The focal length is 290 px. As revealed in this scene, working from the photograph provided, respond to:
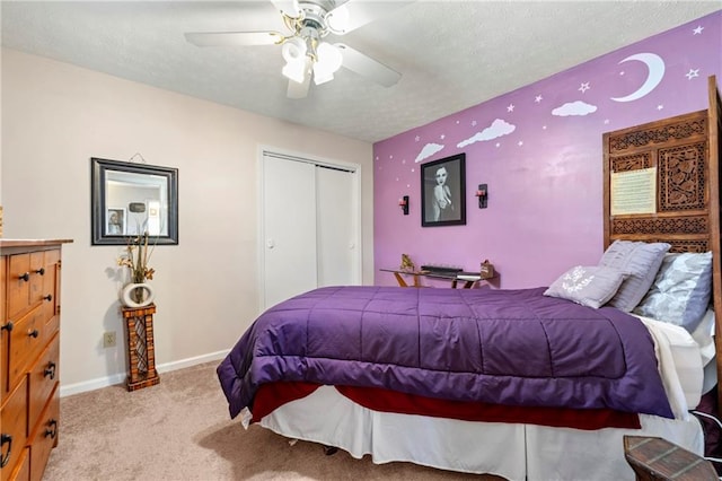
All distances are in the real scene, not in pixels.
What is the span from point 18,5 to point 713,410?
156 inches

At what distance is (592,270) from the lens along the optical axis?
162cm

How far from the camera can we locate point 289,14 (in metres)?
1.41

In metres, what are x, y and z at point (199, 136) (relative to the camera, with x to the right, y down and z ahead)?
(-1.48, -0.95, 2.66)

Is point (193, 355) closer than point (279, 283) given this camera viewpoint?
Yes

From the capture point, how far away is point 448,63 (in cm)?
215

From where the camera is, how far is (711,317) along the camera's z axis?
52.2 inches

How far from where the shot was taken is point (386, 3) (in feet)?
4.20

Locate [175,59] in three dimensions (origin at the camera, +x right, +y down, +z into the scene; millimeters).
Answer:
(-1324, -1291, 2082)

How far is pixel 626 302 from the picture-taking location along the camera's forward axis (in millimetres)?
1462

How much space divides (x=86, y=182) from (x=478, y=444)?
119 inches

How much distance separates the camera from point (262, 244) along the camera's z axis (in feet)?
10.0

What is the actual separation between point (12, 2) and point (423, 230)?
11.1 feet

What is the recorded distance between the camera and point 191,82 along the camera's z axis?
7.84 ft

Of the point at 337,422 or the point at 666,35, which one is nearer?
the point at 337,422

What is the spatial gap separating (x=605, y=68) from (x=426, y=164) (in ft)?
5.31

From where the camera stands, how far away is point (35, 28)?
177cm

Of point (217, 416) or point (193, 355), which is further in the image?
point (193, 355)

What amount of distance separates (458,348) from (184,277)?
2.40 meters

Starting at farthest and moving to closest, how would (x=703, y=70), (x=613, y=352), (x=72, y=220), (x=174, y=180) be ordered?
(x=174, y=180) → (x=72, y=220) → (x=703, y=70) → (x=613, y=352)

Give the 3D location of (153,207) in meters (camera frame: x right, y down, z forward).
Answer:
(-1.74, -0.28, 2.45)

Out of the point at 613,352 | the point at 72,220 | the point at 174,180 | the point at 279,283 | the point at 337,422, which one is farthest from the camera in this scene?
the point at 279,283

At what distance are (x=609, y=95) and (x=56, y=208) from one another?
3999 mm
